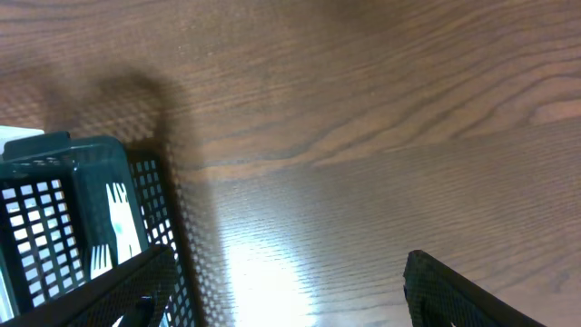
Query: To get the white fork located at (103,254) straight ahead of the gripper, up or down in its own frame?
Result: Down.
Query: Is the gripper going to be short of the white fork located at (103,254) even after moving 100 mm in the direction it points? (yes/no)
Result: Yes.
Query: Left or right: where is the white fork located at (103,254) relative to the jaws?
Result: Left.
